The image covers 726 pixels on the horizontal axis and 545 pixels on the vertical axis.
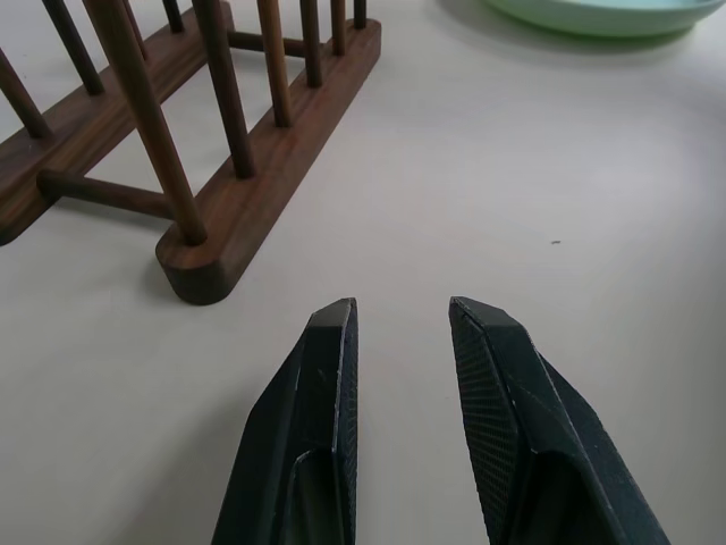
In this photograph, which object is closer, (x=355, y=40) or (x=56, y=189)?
(x=56, y=189)

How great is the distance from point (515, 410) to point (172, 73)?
10.55 inches

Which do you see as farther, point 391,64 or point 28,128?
point 391,64

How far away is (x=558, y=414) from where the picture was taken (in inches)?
2.46

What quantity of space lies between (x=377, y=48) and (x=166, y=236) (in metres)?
0.19

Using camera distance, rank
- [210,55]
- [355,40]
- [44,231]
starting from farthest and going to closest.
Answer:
[355,40], [44,231], [210,55]

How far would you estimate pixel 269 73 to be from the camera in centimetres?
18.6

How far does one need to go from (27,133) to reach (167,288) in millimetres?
115

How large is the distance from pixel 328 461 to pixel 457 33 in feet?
1.04

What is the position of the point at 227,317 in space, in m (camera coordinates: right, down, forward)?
(-0.049, 0.016, 0.161)

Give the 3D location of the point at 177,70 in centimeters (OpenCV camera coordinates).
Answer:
(-10.8, -11.8, 25.8)

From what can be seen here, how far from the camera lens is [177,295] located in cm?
16.7

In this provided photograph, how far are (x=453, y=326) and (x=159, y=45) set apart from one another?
258 mm

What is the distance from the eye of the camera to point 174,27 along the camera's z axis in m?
0.27

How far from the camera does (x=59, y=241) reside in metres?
0.18

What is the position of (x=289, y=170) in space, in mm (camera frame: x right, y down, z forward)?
(-32, -45, 196)

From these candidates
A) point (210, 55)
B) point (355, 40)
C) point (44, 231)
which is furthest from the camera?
point (355, 40)

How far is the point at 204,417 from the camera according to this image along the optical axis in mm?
136

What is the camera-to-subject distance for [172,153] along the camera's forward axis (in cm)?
13.7

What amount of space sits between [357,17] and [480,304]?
237 mm

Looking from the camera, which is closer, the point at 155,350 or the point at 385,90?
the point at 155,350

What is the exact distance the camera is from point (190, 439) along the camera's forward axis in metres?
0.13

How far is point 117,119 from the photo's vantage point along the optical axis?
22.3 centimetres
